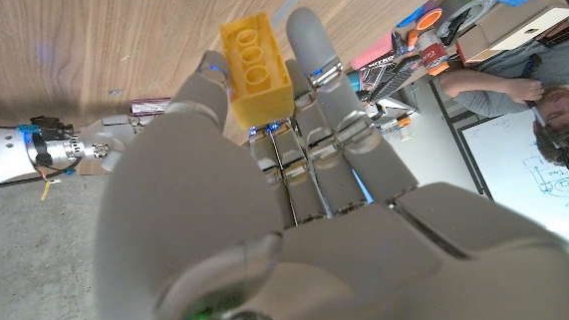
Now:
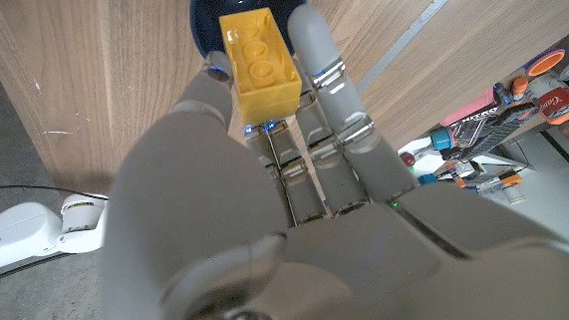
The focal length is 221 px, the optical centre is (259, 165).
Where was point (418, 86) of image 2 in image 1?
[327, 26]
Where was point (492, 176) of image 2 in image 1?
[392, 118]
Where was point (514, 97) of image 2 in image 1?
[408, 48]
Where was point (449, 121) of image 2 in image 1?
[359, 64]
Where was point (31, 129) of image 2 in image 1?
out of view
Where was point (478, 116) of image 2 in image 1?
[381, 62]
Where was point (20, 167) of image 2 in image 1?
out of view
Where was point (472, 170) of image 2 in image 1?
[377, 112]
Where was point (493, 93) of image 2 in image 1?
[392, 41]
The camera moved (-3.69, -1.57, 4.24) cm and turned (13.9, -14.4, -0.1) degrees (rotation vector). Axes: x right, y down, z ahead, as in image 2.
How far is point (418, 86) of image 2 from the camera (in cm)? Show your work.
Same point in image 1: (327, 26)
Lens distortion: small, but non-square pixels can throw off triangulation
Depth by eye ≈ 38.4 cm
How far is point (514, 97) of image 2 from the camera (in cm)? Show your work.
Same point in image 1: (408, 48)
Lens distortion: small, but non-square pixels can throw off triangulation
Depth by eye ≈ 63.3 cm
